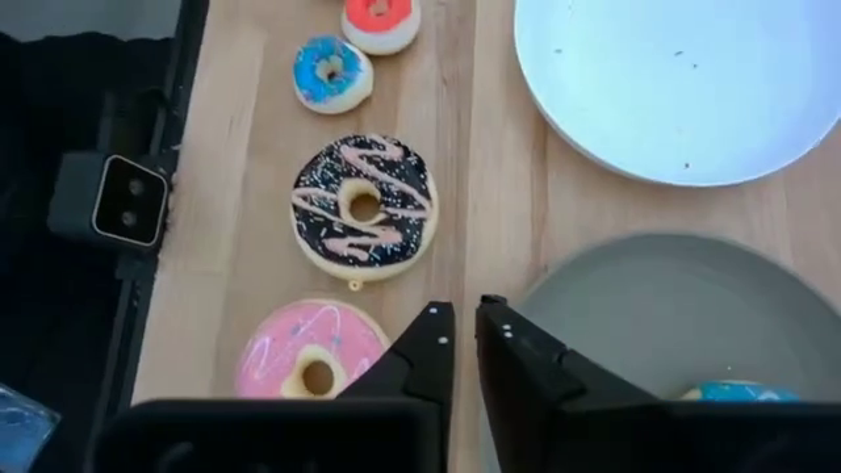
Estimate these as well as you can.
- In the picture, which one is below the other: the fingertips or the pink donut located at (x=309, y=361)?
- the pink donut located at (x=309, y=361)
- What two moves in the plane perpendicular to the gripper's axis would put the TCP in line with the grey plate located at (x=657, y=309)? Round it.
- right: 0.12 m; down: 0.06 m
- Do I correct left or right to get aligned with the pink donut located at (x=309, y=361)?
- left
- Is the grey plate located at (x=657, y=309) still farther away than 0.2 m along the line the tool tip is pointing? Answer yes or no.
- no
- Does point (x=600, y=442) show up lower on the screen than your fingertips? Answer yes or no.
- yes
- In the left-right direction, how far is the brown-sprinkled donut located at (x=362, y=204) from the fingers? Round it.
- left: 0.05 m
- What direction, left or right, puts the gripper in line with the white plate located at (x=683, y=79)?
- right
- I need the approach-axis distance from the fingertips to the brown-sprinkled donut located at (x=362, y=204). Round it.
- 0.14 m
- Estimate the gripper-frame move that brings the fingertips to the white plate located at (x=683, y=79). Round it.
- right: 0.15 m; up: 0.06 m; forward: 0.19 m
